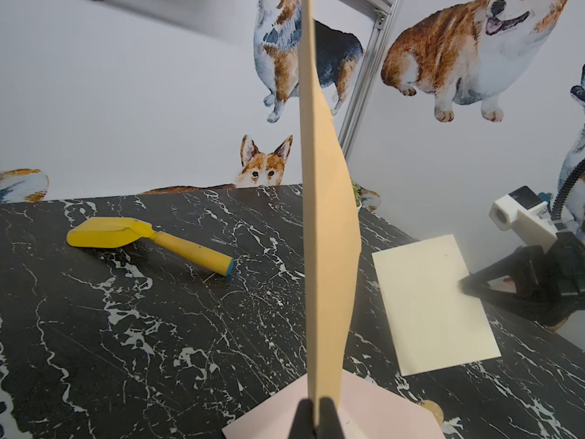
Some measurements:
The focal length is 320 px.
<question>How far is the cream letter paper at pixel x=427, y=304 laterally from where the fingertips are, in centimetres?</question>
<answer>12.3 centimetres right</answer>
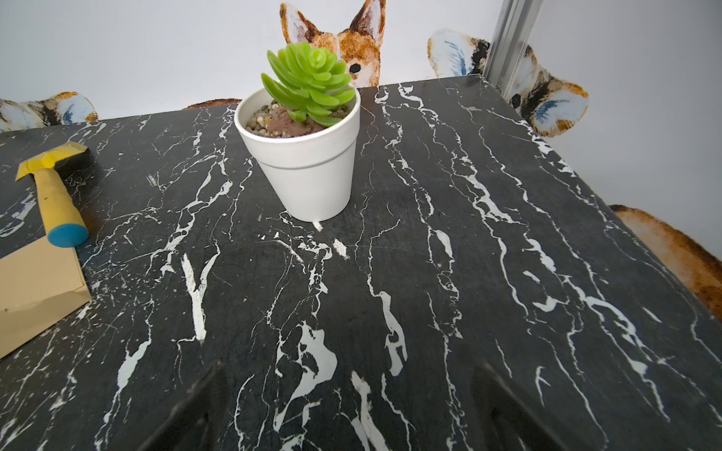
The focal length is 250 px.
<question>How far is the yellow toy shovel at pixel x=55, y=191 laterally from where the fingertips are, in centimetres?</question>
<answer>27.8 centimetres left</answer>
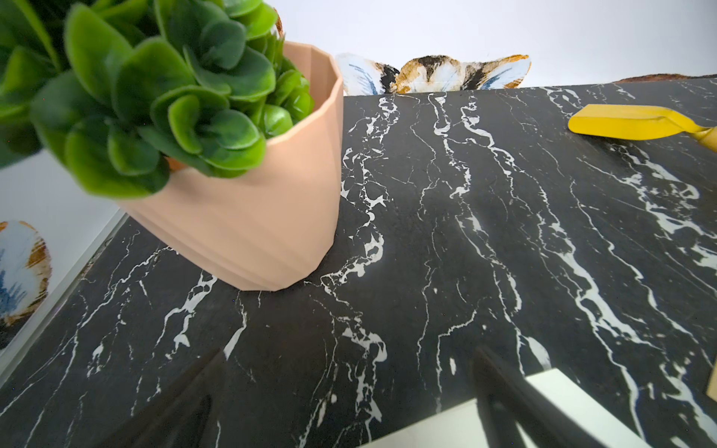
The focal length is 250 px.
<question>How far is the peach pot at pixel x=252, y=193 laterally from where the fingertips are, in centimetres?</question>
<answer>4.1 centimetres left</answer>
